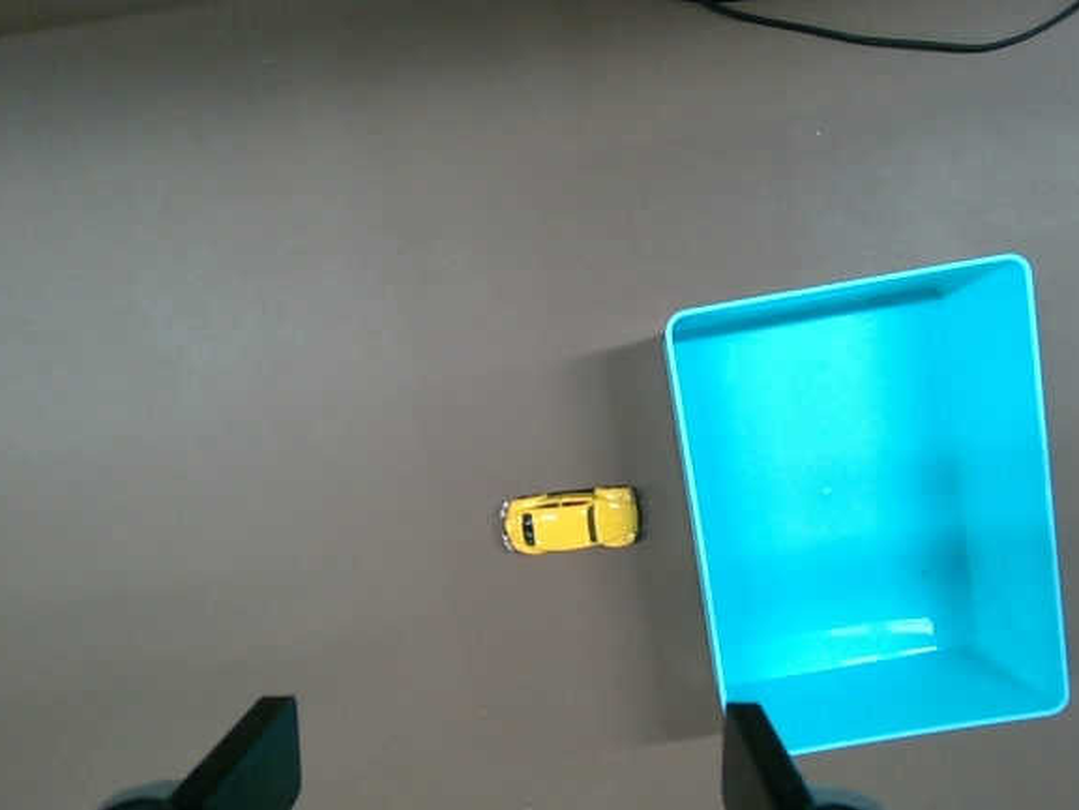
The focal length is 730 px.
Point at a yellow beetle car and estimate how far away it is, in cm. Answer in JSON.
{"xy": [572, 520], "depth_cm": 55.7}
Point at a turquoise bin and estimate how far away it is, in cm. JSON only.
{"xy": [864, 445], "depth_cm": 57.4}
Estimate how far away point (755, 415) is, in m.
0.572
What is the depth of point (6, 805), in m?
0.630
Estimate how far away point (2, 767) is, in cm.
62.6
